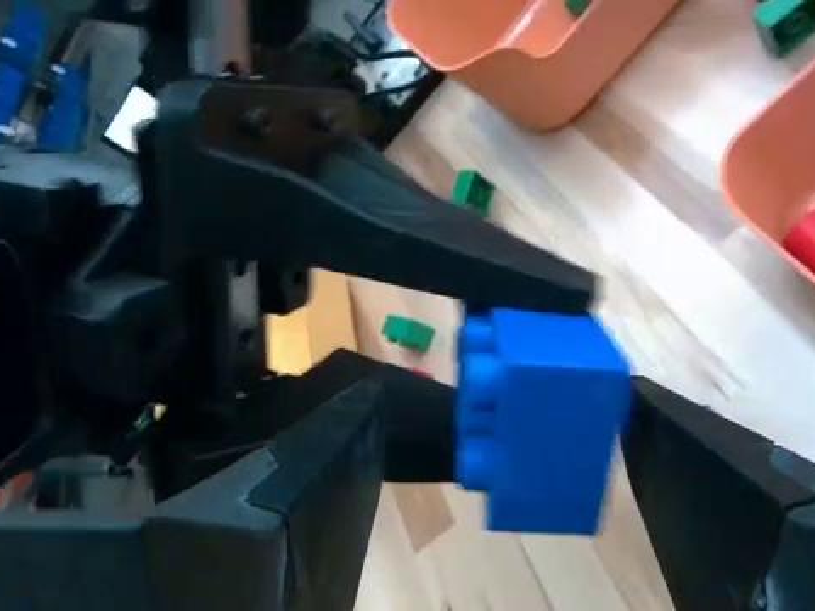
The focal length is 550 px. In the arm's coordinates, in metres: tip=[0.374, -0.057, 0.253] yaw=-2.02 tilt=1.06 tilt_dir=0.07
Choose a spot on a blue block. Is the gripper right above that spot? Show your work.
Blue block: pixel (550, 416)
Going straight down, the gripper lands at: (798, 527)
Gap right in the image ~ 0.019 m (measured in the arm's xy plane; from this camera angle, the point appears left of the landing spot)
Gap up in the image ~ -0.010 m (measured in the arm's xy plane; from this camera angle, the point appears above the landing spot)
Image right, in the arm's axes = (cos(yaw), sin(yaw)) = (cos(-2.02), sin(-2.02)) = (-0.434, -0.901)
Image up, in the arm's axes = (-sin(yaw), cos(yaw)) = (0.901, -0.434)
Move = gap right * image right + gap up * image up = 0.019 * (-0.434, -0.901) + (-0.010) * (0.901, -0.434) = (-0.017, -0.013) m
New position = tip + move = (0.374, -0.057) + (-0.017, -0.013) = (0.357, -0.070) m
Length of the move = sqrt((-0.017)**2 + (-0.013)**2) = 0.021 m
Lined up (within 0.02 m)? 0.021 >= 0.02, so no
